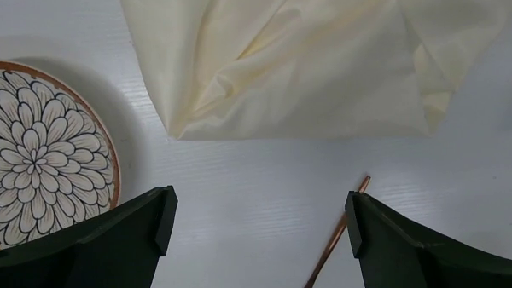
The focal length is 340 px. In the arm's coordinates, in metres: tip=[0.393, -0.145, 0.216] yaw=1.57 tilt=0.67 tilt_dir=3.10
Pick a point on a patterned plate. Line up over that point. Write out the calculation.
Patterned plate: pixel (59, 164)
Where the gripper would land: (261, 140)
Offset right in the image ≈ -0.212 m
Offset up in the image ≈ -0.030 m
Image right, in the arm's axes = (cos(yaw), sin(yaw)) = (cos(1.57), sin(1.57)) = (0.001, 1.000)
Image up, in the arm's axes = (-sin(yaw), cos(yaw)) = (-1.000, 0.001)
Move = offset right · image right + offset up · image up = -0.212 · (0.001, 1.000) + (-0.030) · (-1.000, 0.001) = (0.030, -0.212) m
New position = tip + move = (0.393, -0.145) + (0.030, -0.212) = (0.423, -0.357) m
Length of the move = √(0.030² + (-0.212)²) = 0.214 m
Lined up before the move (within 0.02 m)? 0.214 ≥ 0.02, so no
